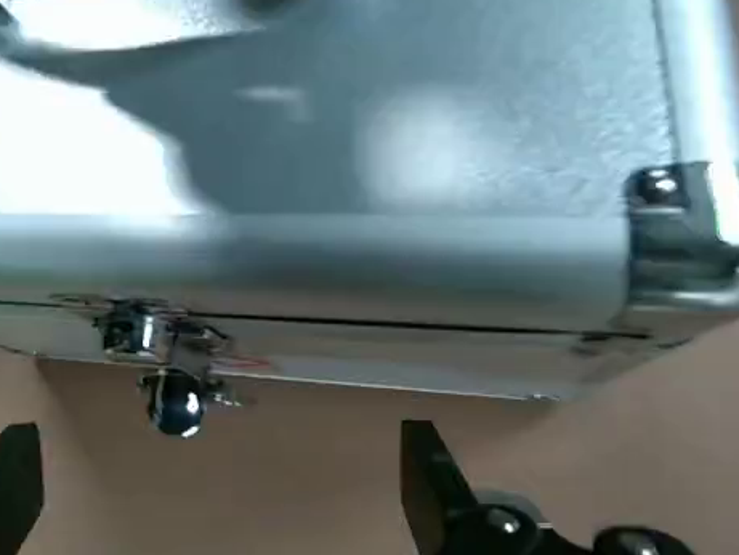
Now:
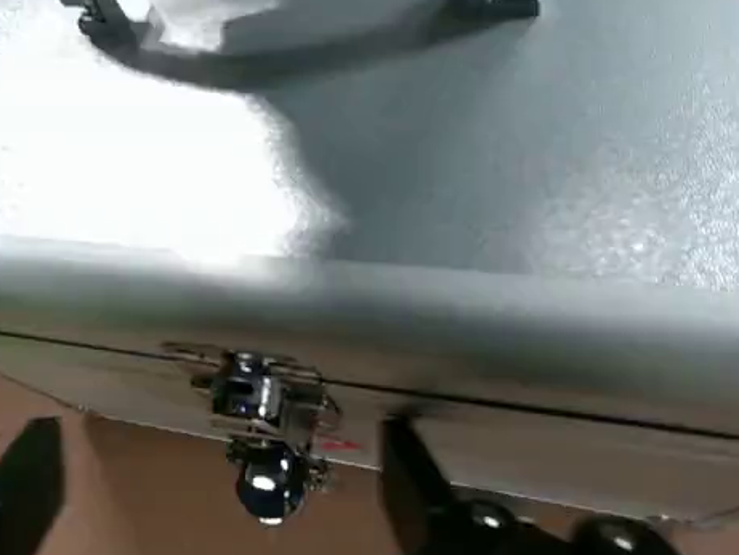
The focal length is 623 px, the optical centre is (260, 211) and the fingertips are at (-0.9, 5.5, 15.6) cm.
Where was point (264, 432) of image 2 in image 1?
[153, 363]
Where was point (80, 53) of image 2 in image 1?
out of view
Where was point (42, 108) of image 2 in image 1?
out of view
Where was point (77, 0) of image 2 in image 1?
out of view
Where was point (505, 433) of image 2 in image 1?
[374, 344]
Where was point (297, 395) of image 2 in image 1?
[179, 328]
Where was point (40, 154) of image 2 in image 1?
out of view
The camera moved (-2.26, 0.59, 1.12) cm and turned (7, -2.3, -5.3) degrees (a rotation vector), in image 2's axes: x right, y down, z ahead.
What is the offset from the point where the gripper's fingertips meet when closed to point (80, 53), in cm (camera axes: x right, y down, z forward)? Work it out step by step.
In image 1: out of view, so can't triangulate
Estimated depth ≈ 15.9 cm
Right of the camera = (x - centre x) × depth / focal length = (80 - 260) × 15.9 / 623 = -4.6 cm
Down from the camera = (y - centre y) × depth / focal length = (53 - 211) × 15.9 / 623 = -4.0 cm
Offset = (right, down, depth) - fingertips = (-4.6, -4.0, 15.9) - (-0.9, 5.5, 15.6) = (-3.7, -9.5, 0.3) cm
Is that point where the fingertips would close? no
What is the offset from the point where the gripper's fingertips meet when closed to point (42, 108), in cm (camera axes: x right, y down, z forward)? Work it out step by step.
In image 1: out of view, so can't triangulate
Estimated depth ≈ 15.2 cm
Right of the camera = (x - centre x) × depth / focal length = (42 - 260) × 15.2 / 623 = -5.3 cm
Down from the camera = (y - centre y) × depth / focal length = (108 - 211) × 15.2 / 623 = -2.5 cm
Offset = (right, down, depth) - fingertips = (-5.3, -2.5, 15.2) - (-0.9, 5.5, 15.6) = (-4.4, -8.0, -0.4) cm
Is that point where the fingertips would close? no
